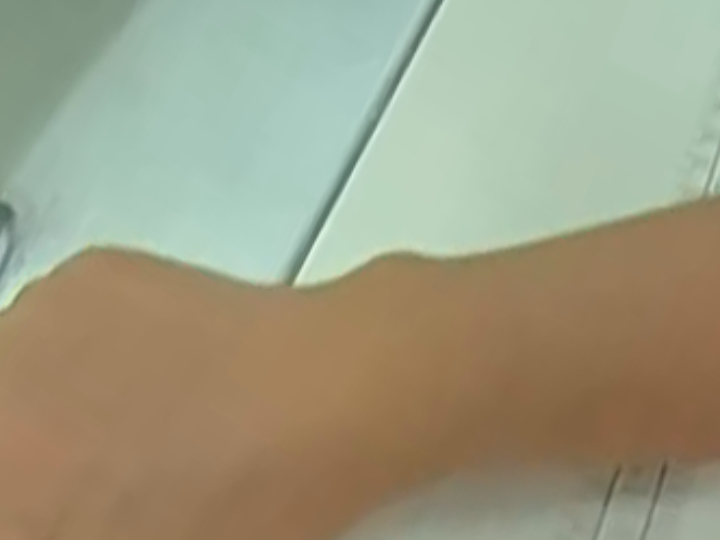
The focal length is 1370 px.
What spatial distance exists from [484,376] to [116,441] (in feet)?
0.218

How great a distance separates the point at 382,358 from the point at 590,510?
0.060m

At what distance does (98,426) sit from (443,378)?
6.1 cm

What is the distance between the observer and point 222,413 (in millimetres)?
252

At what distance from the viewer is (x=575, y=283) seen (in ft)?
0.890

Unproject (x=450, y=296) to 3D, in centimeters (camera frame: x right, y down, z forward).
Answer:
(1.8, 0.5, 27.1)

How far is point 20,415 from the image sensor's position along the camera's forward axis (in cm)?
25.1

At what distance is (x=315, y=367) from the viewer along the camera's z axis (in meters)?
0.259

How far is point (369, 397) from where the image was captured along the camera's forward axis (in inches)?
9.94

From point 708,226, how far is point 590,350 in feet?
0.133

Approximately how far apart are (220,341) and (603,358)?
0.073 meters

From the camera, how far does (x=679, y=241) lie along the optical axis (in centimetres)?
27.6

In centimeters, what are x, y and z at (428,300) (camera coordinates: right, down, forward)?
(1.4, 0.6, 27.0)

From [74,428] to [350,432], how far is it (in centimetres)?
4.8

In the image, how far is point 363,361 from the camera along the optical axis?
0.848 feet

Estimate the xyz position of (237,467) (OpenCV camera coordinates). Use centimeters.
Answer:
(-2.1, 3.5, 24.9)

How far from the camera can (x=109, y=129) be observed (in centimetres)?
35.7

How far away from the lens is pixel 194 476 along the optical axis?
0.248 m
